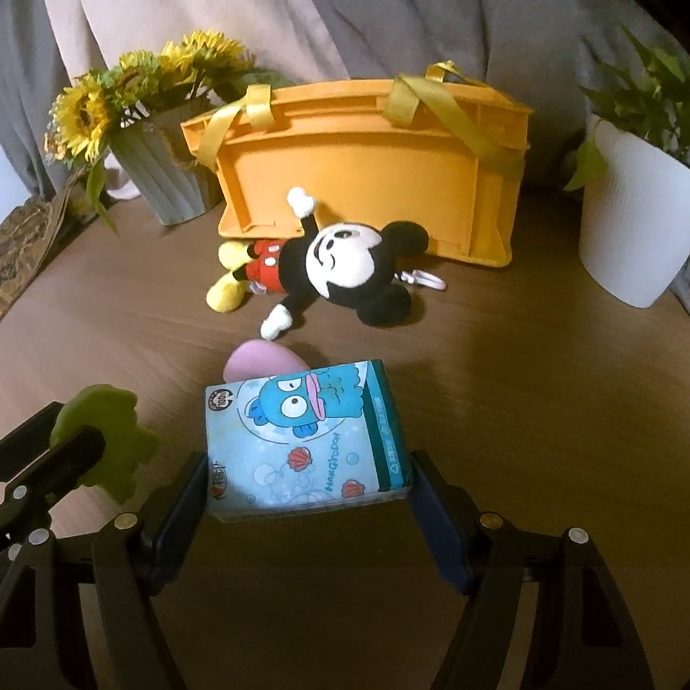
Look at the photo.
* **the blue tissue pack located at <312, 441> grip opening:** 6.7 centimeters
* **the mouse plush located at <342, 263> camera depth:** 20.1 centimeters
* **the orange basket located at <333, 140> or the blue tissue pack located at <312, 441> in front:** the blue tissue pack
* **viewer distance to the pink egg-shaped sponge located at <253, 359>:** 17.7 centimeters
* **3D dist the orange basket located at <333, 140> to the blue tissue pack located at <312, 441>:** 21.6 centimeters
